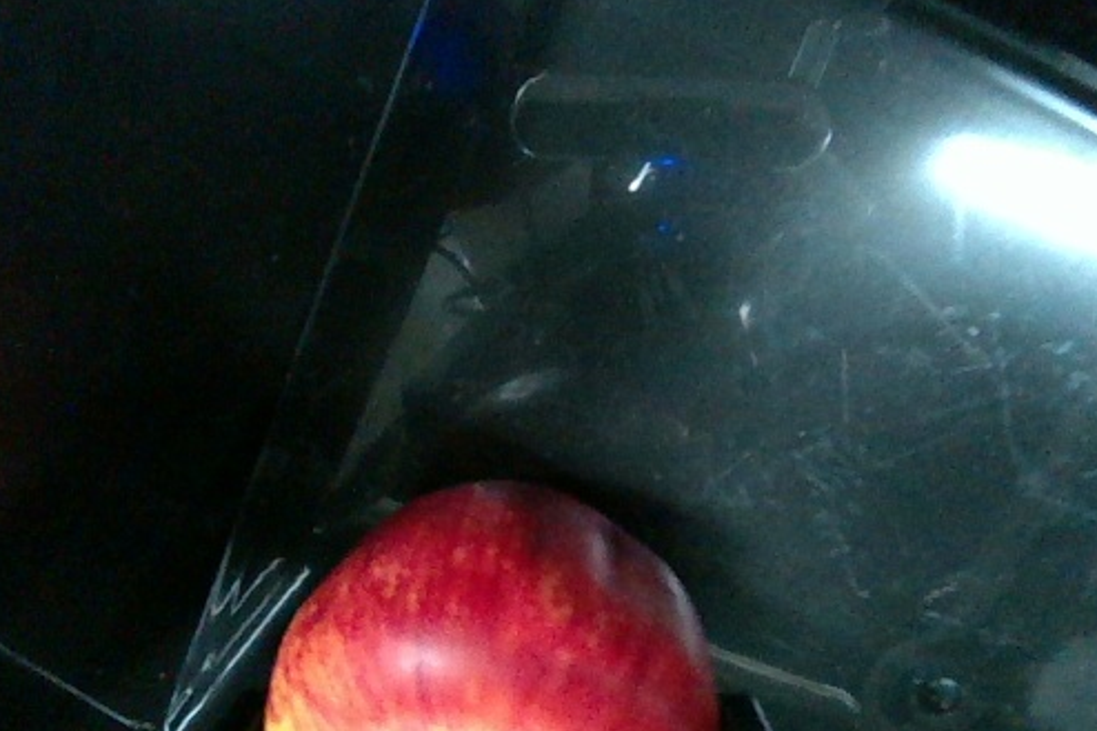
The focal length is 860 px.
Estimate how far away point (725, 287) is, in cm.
15.2
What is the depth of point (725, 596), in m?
0.172
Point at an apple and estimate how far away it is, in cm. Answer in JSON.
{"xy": [489, 709], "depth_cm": 11.7}
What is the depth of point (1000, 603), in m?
0.163
